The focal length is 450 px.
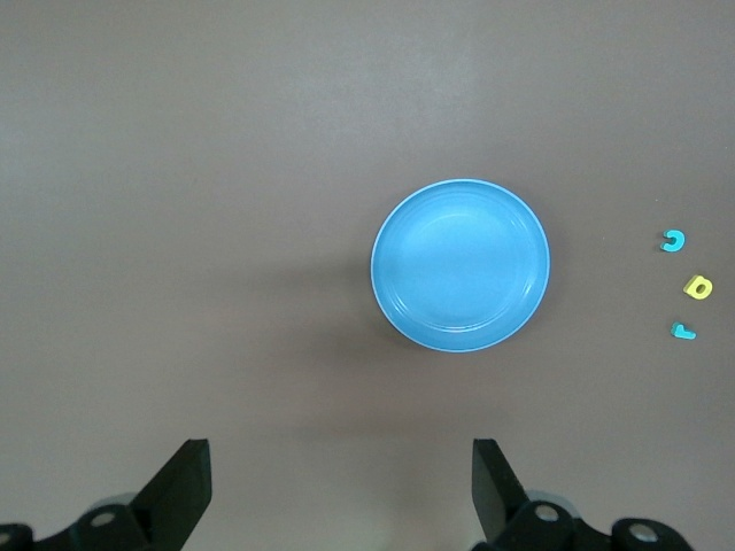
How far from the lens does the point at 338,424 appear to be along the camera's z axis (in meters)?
0.573

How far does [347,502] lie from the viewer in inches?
23.72

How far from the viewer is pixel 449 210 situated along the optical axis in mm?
497

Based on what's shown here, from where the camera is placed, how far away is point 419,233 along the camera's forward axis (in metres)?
0.506

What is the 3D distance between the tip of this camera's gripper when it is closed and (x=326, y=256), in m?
0.369

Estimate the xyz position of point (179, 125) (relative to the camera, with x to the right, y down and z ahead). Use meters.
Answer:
(-0.211, -0.171, 0.489)

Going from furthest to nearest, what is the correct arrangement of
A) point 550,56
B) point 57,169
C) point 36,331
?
point 36,331
point 57,169
point 550,56

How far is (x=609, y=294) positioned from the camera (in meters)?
0.519

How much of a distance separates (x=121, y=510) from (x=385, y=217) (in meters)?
0.426

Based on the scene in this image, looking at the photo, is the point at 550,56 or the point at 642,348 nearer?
the point at 550,56

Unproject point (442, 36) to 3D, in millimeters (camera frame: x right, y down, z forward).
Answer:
(74, -253, 457)

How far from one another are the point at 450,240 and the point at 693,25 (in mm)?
321

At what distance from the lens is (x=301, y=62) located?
18.44 inches

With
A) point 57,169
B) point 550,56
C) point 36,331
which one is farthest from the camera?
point 36,331

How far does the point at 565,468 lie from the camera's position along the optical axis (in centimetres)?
57.7

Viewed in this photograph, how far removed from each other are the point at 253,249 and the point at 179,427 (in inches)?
10.40

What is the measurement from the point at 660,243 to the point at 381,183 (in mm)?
325

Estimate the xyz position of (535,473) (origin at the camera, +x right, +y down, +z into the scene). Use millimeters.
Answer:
(216, 254, 580)

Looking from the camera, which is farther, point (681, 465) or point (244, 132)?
point (681, 465)

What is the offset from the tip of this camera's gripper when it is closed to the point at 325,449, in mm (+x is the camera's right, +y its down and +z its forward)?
(-49, 160, 418)

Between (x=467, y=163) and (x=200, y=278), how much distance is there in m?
0.338

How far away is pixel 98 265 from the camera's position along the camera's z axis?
1.745 ft

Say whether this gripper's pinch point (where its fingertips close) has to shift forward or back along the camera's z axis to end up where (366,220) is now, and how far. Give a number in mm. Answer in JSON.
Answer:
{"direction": "forward", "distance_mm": 344}

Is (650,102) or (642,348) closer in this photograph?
(650,102)

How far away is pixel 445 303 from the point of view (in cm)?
52.5

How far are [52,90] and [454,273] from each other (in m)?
0.490

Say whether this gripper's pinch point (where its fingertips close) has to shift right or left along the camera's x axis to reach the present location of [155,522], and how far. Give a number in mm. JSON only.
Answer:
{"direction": "left", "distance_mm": 45}
